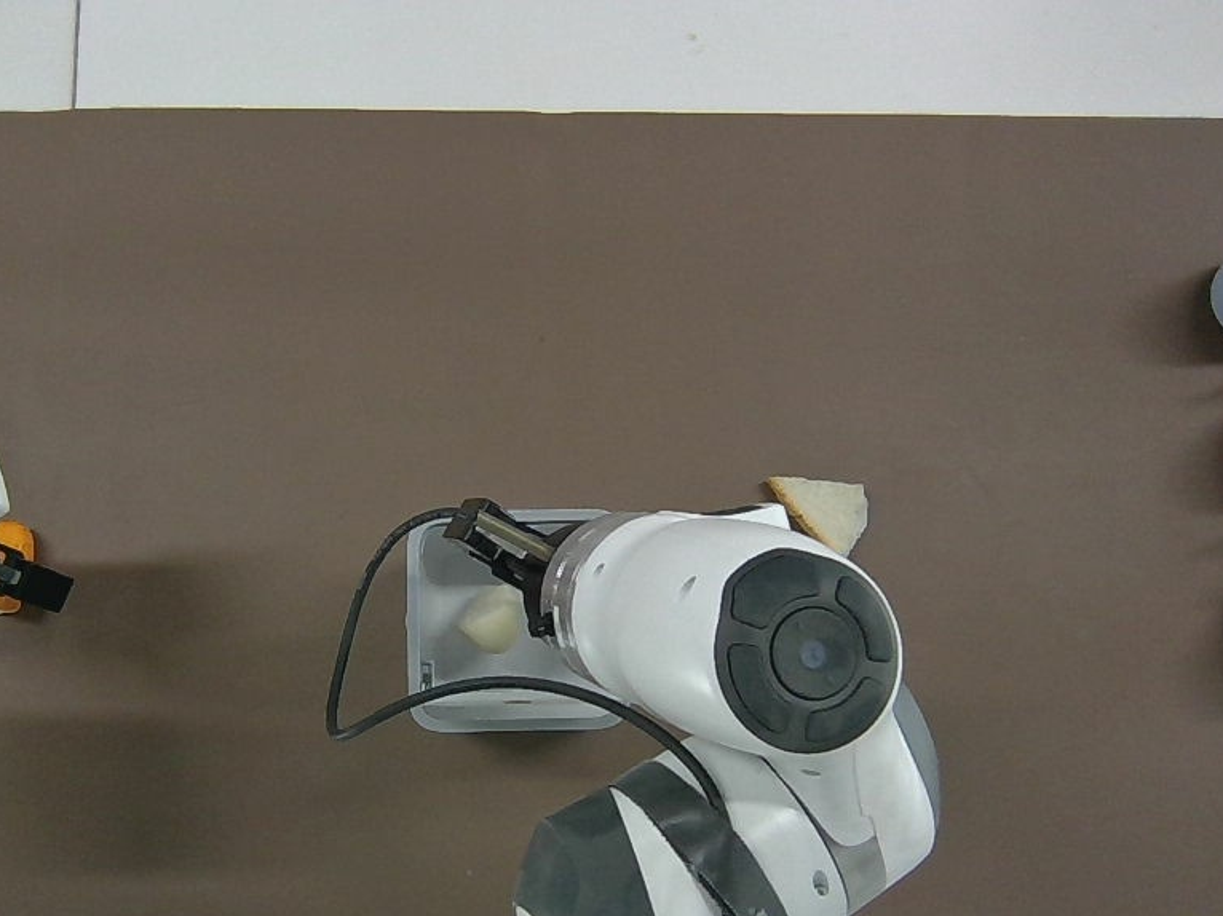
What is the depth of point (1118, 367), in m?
0.875
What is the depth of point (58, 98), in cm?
90.6
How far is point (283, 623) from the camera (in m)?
0.852
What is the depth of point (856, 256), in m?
0.886
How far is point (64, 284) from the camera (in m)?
0.885
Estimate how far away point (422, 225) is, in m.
0.888
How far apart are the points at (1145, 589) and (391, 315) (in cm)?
63.0
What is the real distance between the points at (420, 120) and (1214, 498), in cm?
70.1
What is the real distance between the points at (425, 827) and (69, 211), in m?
0.572
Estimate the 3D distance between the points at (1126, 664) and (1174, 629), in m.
0.046
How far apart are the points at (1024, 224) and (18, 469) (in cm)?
83.2
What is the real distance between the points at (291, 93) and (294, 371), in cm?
23.6
